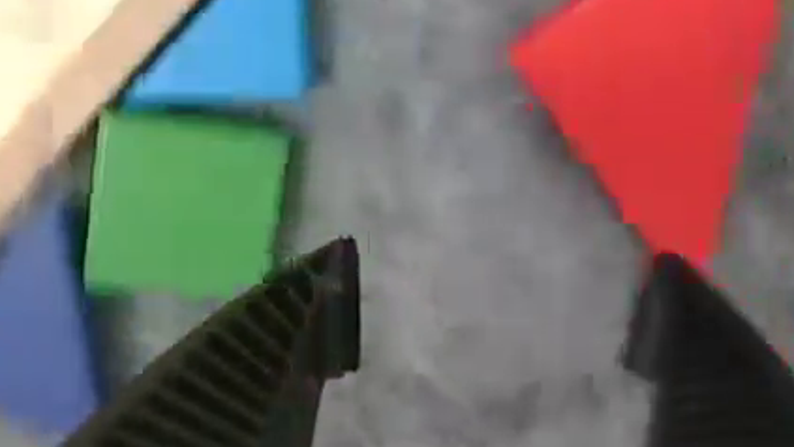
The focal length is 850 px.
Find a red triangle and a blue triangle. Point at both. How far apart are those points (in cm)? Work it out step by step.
Red triangle: at (644, 68), depth ≈ 16.6 cm
Blue triangle: at (239, 53), depth ≈ 15.6 cm
Gap in the image plane ≈ 7.7 cm
Depth gap = 16.6 − 15.6 = 1.0 cm
Straight-line distance = √(gap in the image plane² + depth gap²) = √(7.7² + 1.0²) = 7.8 cm
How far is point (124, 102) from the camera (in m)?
0.161
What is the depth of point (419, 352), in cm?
18.6
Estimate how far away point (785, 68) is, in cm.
17.1
